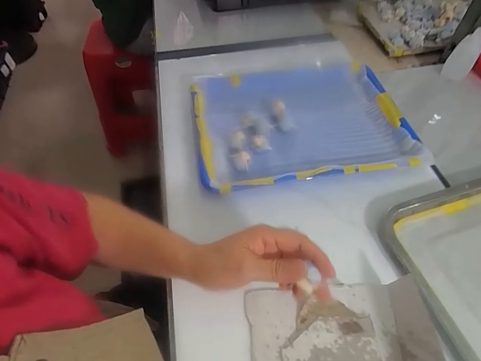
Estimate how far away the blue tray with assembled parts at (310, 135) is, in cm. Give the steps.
Endpoints: (200, 182), (428, 150)
Physical size ~ 37.8 cm
Apparent size = sqrt((428 - 200)**2 + (182 - 150)**2) = 230 px
Focal length ~ 300 px
Depth = focal length * physical size / apparent size = 300 * 37.8 / 230 = 49.3 cm
